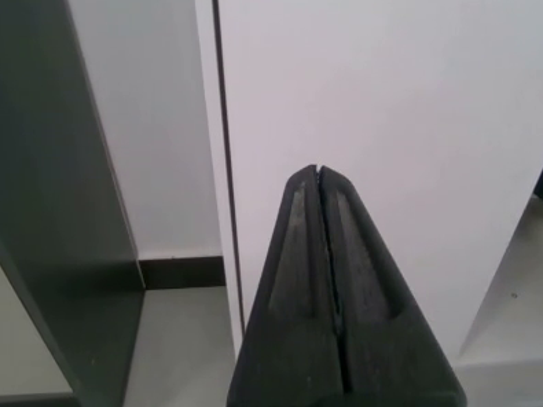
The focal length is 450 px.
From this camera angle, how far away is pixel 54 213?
419mm

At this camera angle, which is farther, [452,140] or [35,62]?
[35,62]

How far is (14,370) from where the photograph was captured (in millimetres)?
435

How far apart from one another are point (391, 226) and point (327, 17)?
16.7 centimetres

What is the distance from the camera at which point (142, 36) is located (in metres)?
0.49

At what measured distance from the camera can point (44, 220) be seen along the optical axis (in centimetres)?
40.0

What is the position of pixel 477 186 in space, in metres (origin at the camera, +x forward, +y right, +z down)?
(0.325, 0.149, -0.012)

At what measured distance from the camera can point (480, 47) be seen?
0.26 meters

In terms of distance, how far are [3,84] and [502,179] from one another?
0.38 m

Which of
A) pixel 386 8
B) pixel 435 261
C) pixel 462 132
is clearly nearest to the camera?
pixel 386 8

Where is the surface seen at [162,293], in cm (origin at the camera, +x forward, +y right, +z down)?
(72.8, -17.3, 14.3)

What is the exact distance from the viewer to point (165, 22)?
1.588 feet

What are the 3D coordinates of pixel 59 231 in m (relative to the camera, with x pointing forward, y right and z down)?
(0.431, -0.199, 0.026)

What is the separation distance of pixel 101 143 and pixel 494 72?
435 mm

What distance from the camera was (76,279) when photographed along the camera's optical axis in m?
0.46

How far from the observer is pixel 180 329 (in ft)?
2.24

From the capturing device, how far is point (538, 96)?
0.28 meters

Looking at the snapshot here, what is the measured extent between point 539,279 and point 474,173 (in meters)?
0.35

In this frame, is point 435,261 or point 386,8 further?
point 435,261

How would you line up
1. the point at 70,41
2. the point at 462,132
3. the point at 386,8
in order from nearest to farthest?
the point at 386,8 < the point at 462,132 < the point at 70,41

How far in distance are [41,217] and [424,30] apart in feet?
1.11

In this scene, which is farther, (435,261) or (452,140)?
(435,261)

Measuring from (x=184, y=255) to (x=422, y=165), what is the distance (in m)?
0.48
